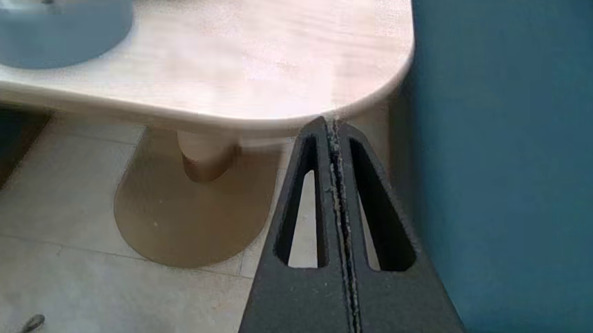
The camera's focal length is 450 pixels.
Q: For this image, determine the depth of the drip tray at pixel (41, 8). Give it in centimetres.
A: The drip tray at pixel (41, 8) sits about 29.3 cm away.
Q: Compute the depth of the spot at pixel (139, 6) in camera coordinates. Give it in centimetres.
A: Approximately 38.8 cm.
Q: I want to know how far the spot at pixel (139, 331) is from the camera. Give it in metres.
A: I'd estimate 0.942 m.
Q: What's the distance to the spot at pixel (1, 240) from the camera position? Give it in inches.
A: I'd say 40.5 in.
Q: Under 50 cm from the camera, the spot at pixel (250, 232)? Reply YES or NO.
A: NO.
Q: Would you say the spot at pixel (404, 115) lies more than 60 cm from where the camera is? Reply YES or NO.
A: YES.
